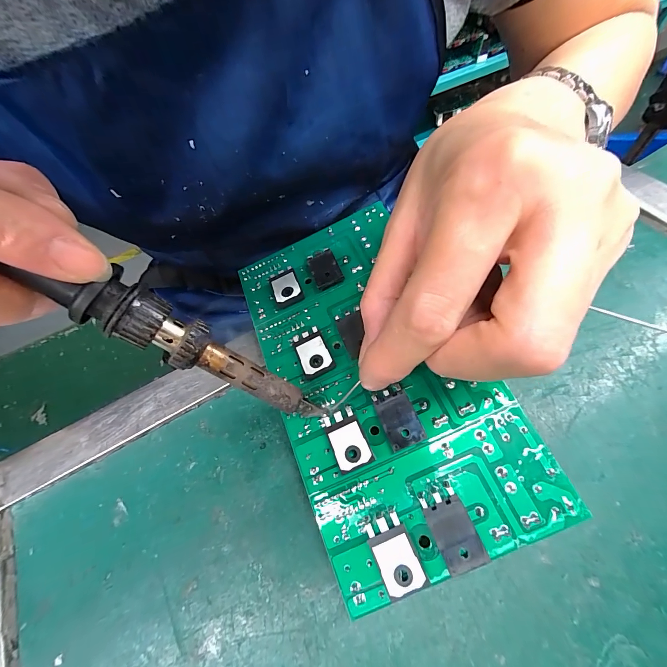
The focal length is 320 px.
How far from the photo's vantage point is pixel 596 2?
7.57 inches

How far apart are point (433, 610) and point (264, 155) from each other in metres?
0.22

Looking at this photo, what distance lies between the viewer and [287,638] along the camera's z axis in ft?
0.41

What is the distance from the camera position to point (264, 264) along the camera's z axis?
0.641 feet

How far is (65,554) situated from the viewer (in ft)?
0.46

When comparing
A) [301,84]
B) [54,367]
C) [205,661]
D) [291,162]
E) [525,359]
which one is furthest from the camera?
[54,367]

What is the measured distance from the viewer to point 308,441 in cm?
14.5

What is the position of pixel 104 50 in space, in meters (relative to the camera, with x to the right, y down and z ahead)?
(-0.082, -0.101, 0.115)

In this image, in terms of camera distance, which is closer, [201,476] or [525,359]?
[525,359]

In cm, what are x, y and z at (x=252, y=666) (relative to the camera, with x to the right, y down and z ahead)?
(-3.0, 12.4, 12.1)

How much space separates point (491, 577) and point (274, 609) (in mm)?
89

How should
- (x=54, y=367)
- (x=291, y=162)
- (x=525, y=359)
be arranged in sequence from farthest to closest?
(x=54, y=367) → (x=291, y=162) → (x=525, y=359)

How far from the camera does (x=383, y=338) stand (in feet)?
0.33

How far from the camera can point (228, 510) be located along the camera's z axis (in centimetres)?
14.7

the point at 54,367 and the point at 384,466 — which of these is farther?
the point at 54,367

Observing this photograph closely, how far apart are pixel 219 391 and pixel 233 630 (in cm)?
9.9

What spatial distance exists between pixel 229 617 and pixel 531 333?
6.01 inches

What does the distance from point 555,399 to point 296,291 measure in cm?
14.4

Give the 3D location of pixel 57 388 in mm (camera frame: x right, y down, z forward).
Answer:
(-900, 178, 1051)

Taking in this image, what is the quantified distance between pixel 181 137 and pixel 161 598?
0.20 meters

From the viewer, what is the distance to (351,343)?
154 mm

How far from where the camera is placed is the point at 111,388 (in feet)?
3.42

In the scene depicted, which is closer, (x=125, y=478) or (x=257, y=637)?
(x=257, y=637)
